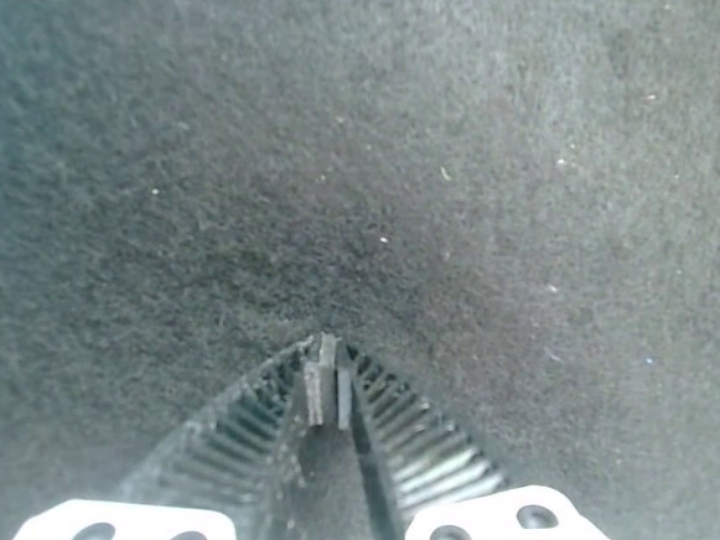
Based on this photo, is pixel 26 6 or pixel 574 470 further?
pixel 574 470

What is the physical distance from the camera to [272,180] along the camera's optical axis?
13.0cm

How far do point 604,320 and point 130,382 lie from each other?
11.8cm

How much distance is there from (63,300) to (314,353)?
58mm

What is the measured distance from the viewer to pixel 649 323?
0.147m

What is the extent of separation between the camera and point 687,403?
15.0cm

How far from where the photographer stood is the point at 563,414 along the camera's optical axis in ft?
0.485

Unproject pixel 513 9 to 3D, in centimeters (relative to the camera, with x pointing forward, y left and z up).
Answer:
(12.9, -3.6, 6.0)

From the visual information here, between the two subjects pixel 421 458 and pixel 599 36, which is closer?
pixel 421 458

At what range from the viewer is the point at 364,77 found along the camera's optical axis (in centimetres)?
12.8

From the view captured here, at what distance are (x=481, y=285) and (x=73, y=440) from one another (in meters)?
0.104

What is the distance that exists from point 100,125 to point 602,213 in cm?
12.0

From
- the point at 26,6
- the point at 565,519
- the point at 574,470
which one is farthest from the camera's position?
the point at 574,470

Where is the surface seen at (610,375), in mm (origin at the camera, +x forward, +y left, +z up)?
(148, -65, -27)

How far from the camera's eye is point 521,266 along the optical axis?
0.464 ft

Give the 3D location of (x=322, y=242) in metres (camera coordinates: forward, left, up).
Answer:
(0.134, 0.009, 0.007)

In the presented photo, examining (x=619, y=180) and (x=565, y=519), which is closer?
(x=565, y=519)

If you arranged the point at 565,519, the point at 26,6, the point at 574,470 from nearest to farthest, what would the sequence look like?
1. the point at 565,519
2. the point at 26,6
3. the point at 574,470

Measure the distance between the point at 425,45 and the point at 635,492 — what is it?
0.128 meters

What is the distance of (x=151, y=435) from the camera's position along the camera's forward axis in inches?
5.34

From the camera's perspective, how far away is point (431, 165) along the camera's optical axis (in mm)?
134

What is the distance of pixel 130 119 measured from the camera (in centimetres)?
12.3
